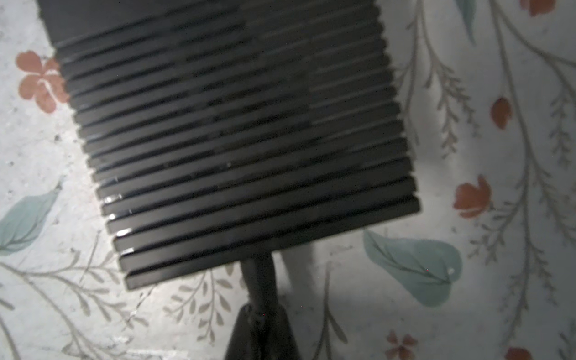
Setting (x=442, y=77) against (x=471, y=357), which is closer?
(x=442, y=77)

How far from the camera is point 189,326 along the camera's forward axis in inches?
3.97

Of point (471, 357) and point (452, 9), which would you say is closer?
point (452, 9)

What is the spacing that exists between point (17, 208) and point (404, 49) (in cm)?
12.2

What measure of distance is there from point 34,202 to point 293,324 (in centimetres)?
8.7

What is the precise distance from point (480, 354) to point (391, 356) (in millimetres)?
28

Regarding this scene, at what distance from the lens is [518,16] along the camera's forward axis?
87 mm

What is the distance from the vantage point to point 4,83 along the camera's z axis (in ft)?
0.262

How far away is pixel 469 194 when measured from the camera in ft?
0.319

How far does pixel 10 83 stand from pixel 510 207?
151 mm

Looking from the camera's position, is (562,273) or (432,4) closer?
(432,4)

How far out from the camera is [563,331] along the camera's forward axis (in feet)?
0.360

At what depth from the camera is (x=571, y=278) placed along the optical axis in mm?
106

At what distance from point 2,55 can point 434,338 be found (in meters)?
0.153

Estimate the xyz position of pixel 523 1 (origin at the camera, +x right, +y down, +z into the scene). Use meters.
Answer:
(0.064, -0.046, 0.086)

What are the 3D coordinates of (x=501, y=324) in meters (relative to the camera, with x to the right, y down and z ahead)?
(0.067, 0.042, 0.108)

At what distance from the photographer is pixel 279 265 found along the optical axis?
9.8 cm

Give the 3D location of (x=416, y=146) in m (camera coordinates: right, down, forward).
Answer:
(0.037, -0.010, 0.093)

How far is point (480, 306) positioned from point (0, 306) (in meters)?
0.152

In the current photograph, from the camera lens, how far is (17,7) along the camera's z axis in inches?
2.98

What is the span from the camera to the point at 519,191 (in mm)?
98
